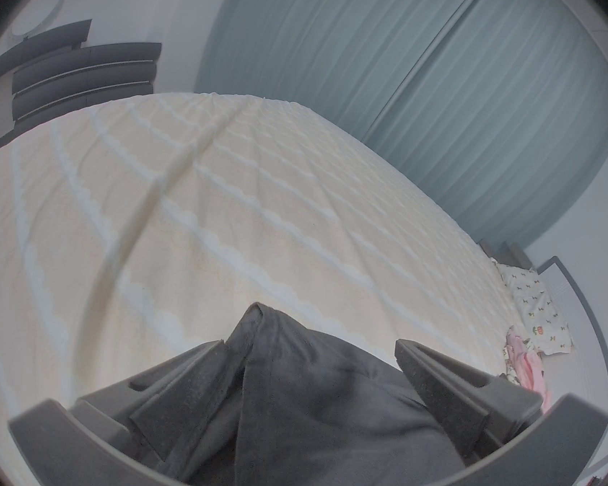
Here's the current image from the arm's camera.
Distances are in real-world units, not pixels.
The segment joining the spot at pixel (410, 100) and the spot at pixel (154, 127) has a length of 1370 millimetres.
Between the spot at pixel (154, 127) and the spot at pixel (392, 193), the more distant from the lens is the spot at pixel (392, 193).
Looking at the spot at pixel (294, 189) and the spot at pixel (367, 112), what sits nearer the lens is the spot at pixel (294, 189).
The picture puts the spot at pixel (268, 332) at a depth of 115 millimetres.
